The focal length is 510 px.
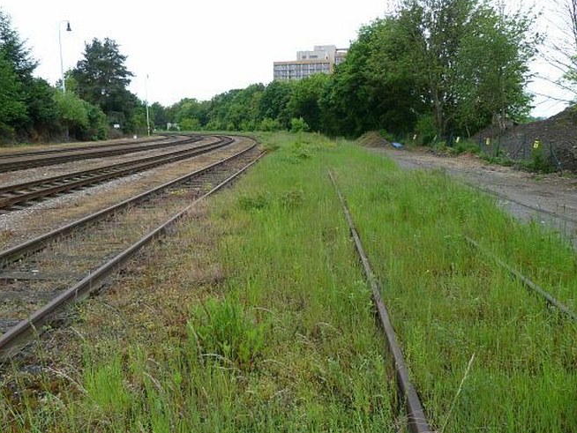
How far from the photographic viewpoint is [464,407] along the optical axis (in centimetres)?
301

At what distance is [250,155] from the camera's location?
31416 mm

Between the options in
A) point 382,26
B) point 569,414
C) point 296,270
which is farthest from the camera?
point 382,26

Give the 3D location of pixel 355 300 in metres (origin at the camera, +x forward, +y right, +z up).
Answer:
(4.78, 0.63, -0.78)

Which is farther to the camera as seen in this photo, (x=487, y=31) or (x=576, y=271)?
(x=487, y=31)

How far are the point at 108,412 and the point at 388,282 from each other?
3154 mm

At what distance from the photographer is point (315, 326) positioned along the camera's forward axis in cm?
444

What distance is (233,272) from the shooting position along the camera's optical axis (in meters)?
6.13

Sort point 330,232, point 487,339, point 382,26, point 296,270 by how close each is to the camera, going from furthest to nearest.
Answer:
point 382,26 → point 330,232 → point 296,270 → point 487,339

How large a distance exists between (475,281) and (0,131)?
40.8 m

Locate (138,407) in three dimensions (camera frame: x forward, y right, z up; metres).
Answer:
(3.19, -0.93, -1.19)

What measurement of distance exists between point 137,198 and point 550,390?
413 inches

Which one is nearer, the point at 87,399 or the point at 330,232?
the point at 87,399

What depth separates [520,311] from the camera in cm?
460

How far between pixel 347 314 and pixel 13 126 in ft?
142

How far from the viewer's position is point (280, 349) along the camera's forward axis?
4.03 m

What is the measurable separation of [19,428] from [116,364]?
71 centimetres

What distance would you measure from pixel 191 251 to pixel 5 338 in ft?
11.3

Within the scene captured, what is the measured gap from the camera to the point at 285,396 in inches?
133

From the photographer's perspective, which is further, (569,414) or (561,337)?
(561,337)

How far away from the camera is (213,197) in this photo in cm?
1270

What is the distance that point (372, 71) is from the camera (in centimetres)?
5052

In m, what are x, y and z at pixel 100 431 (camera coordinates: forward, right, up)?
(3.05, -1.12, -1.28)
